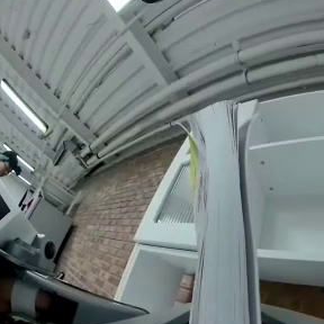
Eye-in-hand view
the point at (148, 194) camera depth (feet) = 4.5
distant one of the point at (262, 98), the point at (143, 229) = point at (262, 98)
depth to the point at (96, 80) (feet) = 7.8
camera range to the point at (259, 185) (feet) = 1.7
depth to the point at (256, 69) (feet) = 3.6
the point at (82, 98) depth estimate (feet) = 9.0
